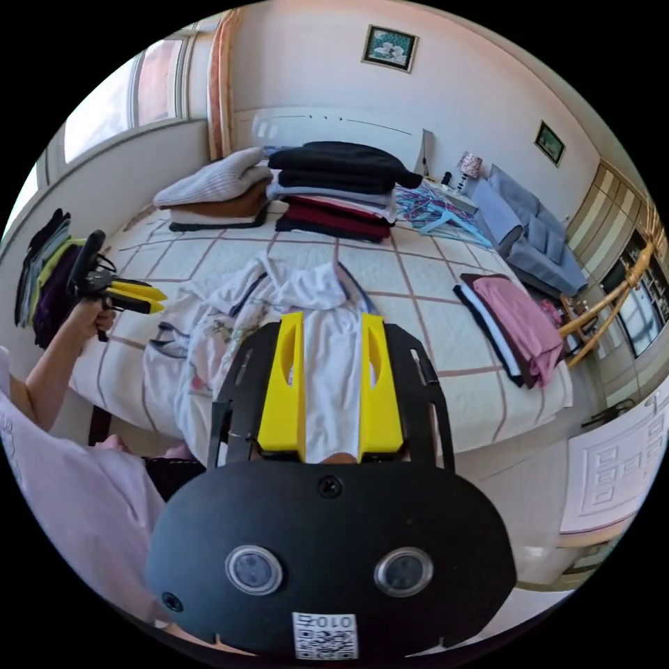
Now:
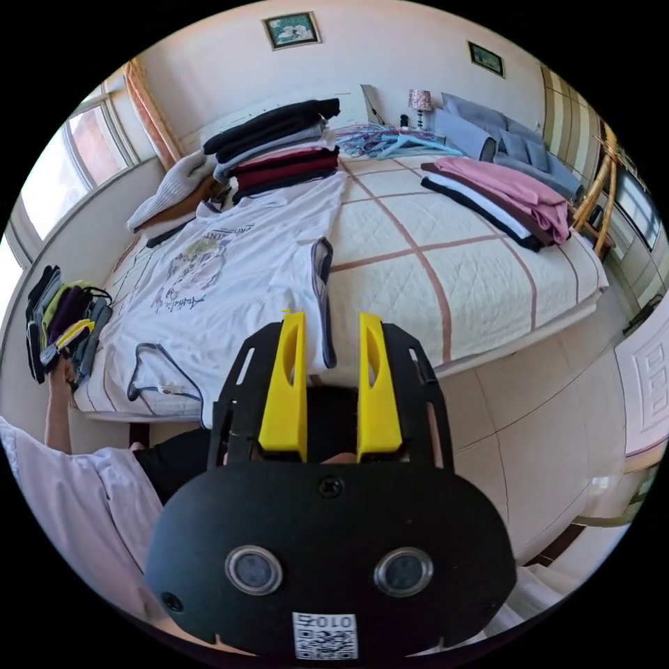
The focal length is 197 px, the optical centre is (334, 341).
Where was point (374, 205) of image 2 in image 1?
[411, 308]
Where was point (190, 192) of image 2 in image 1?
[235, 196]
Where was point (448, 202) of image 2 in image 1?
[469, 321]
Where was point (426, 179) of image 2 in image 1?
[458, 287]
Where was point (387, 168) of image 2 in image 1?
[427, 254]
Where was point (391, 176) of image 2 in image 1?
[430, 267]
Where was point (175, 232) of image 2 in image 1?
[204, 228]
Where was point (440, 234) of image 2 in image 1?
[454, 361]
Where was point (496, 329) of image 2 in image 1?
[465, 442]
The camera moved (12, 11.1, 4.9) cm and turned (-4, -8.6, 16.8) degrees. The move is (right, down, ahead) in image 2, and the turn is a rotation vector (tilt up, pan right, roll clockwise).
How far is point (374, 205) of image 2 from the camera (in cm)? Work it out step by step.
In image 1: (411, 308)
Lens distortion: too large to triangulate
Depth ≈ 33.0 cm
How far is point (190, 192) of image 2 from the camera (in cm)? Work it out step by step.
In image 1: (235, 196)
Lens distortion: too large to triangulate
Depth ≈ 41.0 cm
